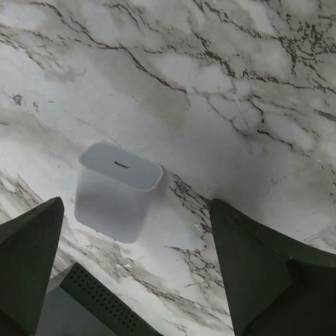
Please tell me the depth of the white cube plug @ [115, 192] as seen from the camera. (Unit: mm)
Approximately 137 mm.
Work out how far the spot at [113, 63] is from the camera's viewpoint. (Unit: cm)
Approximately 13.0 cm.
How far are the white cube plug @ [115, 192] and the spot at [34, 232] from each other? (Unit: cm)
Approximately 4.2 cm.
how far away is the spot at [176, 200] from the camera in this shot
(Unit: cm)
Approximately 16.1 cm.
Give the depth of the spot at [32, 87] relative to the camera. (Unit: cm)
Approximately 15.1 cm.
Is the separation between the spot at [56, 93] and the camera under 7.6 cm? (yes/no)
No.
